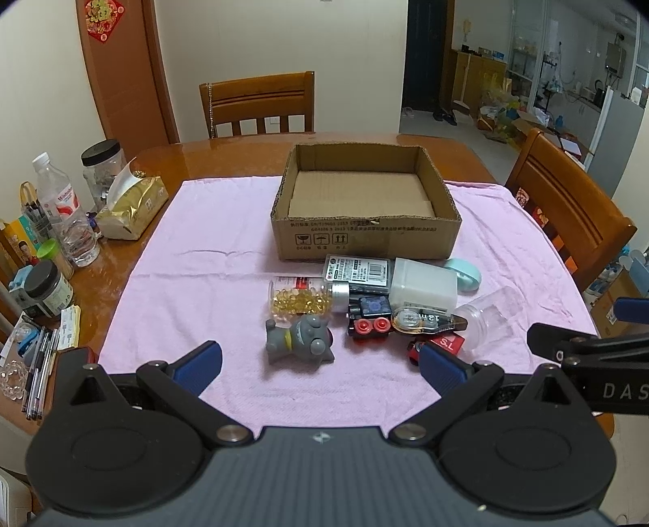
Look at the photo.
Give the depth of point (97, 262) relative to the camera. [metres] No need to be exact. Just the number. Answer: 0.44
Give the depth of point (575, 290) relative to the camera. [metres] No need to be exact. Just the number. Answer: 0.37
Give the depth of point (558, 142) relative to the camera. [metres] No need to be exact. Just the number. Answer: 2.22
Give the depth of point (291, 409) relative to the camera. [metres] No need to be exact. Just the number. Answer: 0.29
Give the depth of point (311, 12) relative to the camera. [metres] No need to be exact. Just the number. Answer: 1.47
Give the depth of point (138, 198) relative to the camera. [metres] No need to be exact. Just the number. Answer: 0.47
